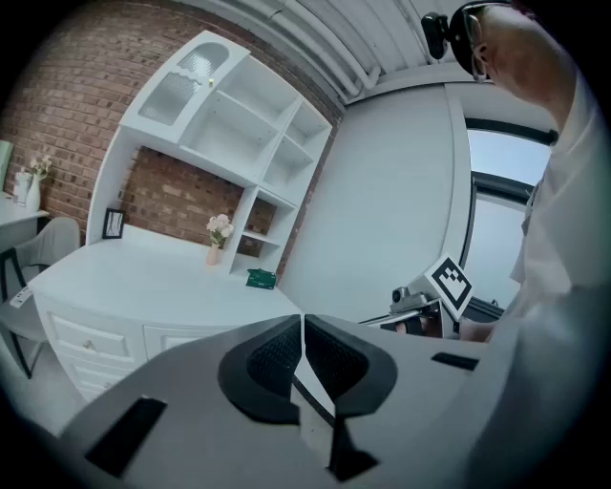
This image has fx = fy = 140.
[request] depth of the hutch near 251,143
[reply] The distance between the lens and the hutch near 251,143 is 79.4 cm.
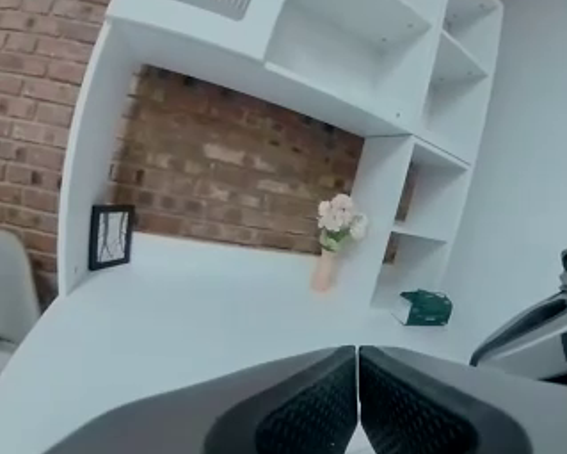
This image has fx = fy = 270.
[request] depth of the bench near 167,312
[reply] The distance between the lens and the bench near 167,312 is 54.5 cm.
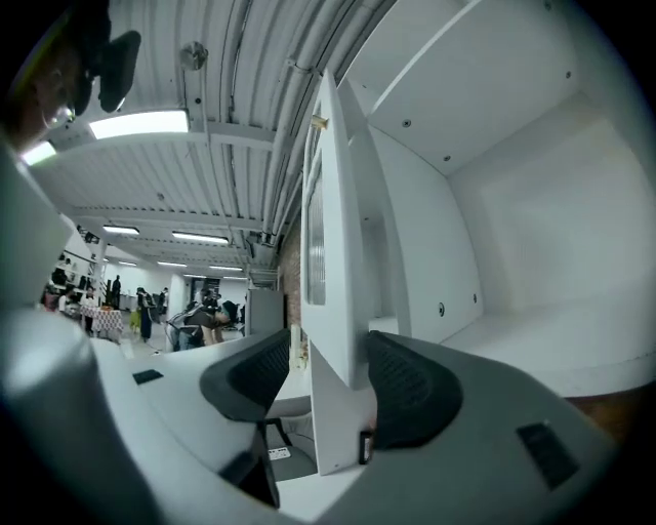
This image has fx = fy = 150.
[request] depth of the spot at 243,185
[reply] The distance between the lens and the spot at 243,185 is 191.9 cm.
